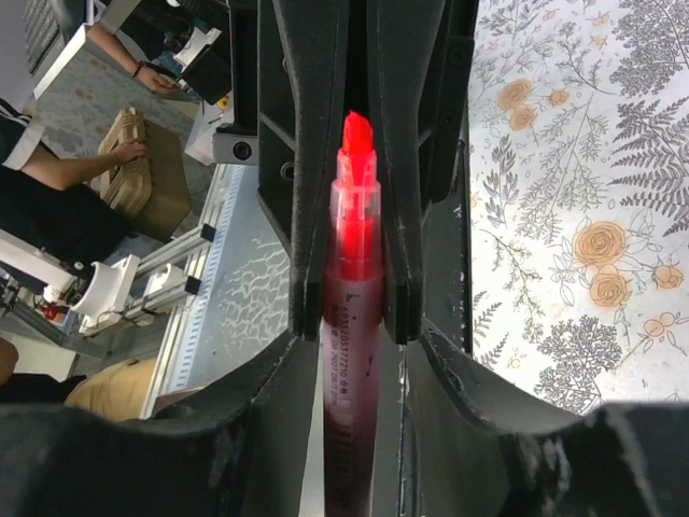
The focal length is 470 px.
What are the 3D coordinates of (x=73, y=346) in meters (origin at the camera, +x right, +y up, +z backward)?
(-1.886, -0.613, -3.303)

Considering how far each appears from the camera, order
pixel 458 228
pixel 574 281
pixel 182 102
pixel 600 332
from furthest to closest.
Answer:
1. pixel 182 102
2. pixel 458 228
3. pixel 574 281
4. pixel 600 332

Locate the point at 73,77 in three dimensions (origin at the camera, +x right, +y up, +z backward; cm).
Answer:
(-124.3, 83.4, -218.7)

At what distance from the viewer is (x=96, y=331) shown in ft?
3.275

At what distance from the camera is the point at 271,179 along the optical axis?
142 mm

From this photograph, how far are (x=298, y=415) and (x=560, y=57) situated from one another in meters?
0.505

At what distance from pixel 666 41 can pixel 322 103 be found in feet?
1.485

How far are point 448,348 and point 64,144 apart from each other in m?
2.386

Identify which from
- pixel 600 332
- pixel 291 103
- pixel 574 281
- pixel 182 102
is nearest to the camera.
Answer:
pixel 291 103

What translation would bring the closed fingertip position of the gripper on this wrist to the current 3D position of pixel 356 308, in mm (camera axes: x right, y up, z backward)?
(-4, 11, 68)

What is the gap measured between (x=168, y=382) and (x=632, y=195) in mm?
680

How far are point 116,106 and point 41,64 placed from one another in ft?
5.305

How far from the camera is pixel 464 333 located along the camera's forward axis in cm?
41.5

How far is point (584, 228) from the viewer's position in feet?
1.235

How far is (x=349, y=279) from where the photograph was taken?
0.078 metres

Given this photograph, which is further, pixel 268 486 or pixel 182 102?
pixel 182 102

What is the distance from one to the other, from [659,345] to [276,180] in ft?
0.970

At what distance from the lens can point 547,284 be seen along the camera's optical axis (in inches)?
14.89

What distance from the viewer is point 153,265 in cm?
95.9

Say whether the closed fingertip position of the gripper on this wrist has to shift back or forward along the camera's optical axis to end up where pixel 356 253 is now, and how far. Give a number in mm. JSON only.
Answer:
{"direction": "back", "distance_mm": 71}

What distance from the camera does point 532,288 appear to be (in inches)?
15.20

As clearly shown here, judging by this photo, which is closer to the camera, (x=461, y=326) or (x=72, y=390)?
(x=461, y=326)

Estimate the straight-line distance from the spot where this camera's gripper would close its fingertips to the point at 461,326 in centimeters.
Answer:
29.0

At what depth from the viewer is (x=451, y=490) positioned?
6.8 centimetres

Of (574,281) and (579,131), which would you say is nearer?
(574,281)

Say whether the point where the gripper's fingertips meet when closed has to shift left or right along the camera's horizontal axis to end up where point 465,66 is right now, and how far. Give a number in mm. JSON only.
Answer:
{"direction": "right", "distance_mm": 31}

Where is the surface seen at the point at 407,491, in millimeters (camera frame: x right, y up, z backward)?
(53, -195, -383)
